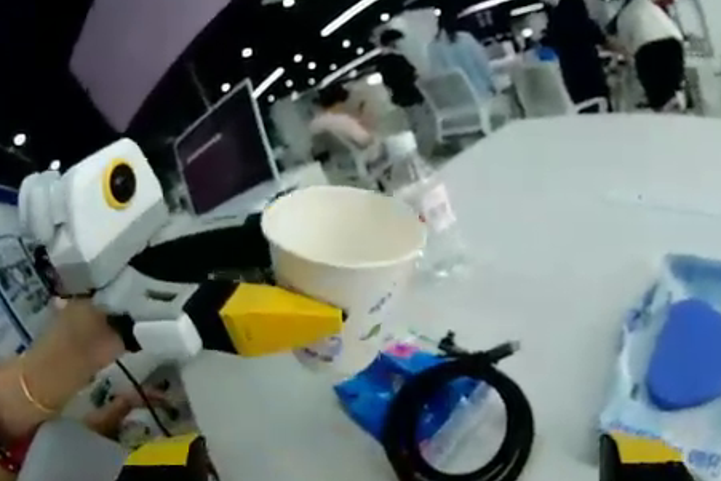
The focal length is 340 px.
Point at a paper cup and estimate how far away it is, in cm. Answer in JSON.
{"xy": [346, 243], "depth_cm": 17.4}
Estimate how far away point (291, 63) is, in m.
3.855
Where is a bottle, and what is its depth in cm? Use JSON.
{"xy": [445, 258], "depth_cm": 40.6}
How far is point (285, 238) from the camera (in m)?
0.149
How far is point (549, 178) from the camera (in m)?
0.533
